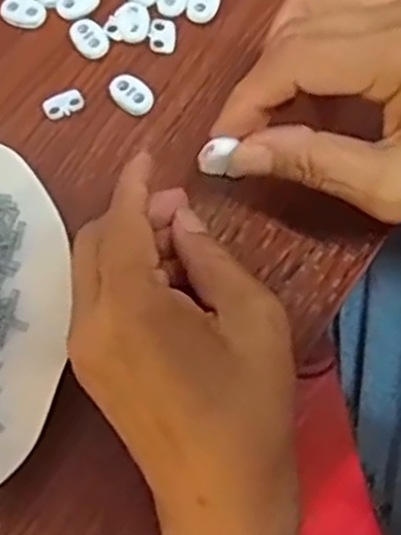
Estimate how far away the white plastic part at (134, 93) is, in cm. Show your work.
Opposite edges: (113, 79), (149, 112)
Real span ≈ 2.3 cm
Span in the image = √((149 - 113)² + (112 - 79)²) = 49 px
Focal length ≈ 770 px
Depth = focal length × real span / span in the image = 770 × 2.3 / 49 = 36.1 cm
